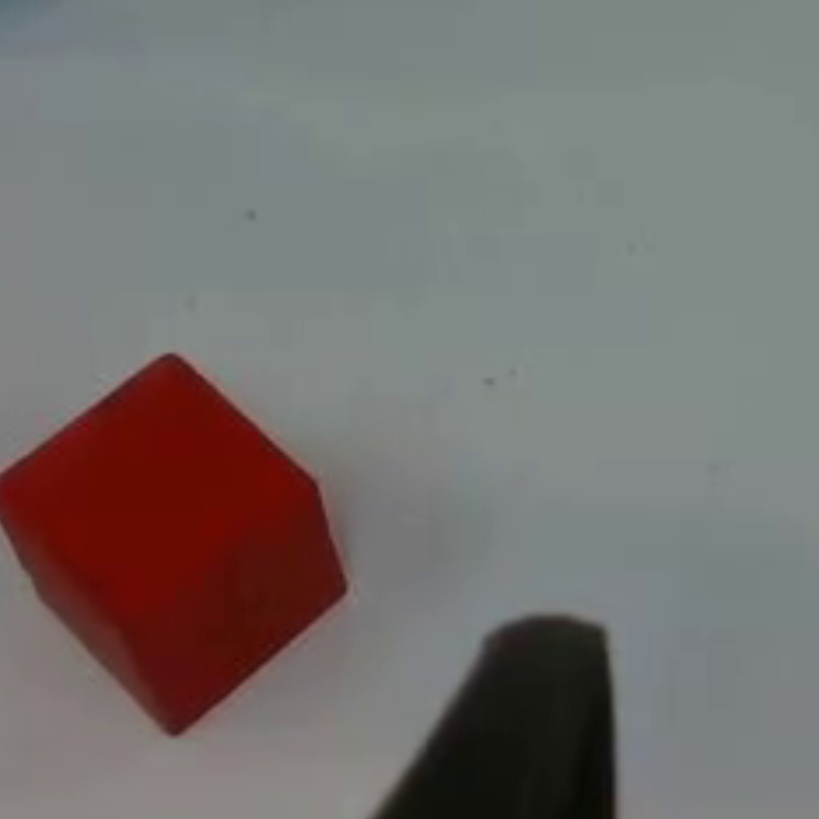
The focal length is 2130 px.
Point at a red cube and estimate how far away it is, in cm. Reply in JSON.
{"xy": [166, 526], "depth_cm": 43.6}
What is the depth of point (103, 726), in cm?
46.1
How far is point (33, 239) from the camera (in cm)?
54.5
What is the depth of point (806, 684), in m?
0.463
